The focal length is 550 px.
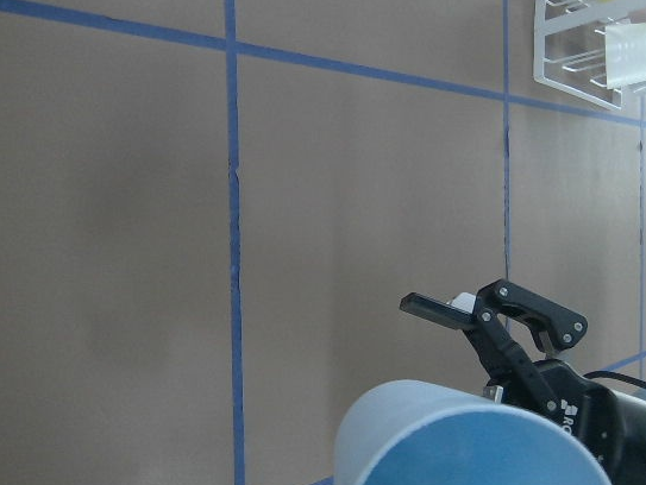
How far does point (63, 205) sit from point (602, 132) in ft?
2.602

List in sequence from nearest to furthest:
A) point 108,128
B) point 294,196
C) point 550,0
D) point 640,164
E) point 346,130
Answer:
1. point 108,128
2. point 294,196
3. point 346,130
4. point 550,0
5. point 640,164

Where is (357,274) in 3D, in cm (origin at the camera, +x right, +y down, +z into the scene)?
(3.4, 3.1, 54.8)

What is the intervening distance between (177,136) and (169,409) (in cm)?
21.2

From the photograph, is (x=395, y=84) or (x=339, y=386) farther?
(x=395, y=84)

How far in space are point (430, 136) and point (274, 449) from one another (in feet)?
1.188

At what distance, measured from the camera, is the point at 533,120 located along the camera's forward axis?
74.2cm

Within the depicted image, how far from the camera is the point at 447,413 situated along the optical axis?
0.183m

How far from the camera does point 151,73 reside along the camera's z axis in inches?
16.15

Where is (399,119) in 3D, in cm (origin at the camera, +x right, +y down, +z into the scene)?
(7.9, -12.9, 58.0)

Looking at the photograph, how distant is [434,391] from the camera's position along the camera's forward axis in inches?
8.13

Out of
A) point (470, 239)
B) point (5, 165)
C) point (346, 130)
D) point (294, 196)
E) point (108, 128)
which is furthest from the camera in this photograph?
point (470, 239)

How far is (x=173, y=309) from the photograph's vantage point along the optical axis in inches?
16.73

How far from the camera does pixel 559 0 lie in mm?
772

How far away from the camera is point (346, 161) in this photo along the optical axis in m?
0.536

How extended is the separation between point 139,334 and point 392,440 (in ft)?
0.932

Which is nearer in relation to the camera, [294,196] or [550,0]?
[294,196]

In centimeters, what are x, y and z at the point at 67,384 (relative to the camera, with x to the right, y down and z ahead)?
(-17.7, 9.8, 37.7)

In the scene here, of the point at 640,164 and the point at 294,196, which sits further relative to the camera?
the point at 640,164

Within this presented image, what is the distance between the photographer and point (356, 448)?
19.0 cm

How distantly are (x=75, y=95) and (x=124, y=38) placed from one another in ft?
0.189

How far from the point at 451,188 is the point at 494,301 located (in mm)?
326

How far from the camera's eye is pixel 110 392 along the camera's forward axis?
39.6cm
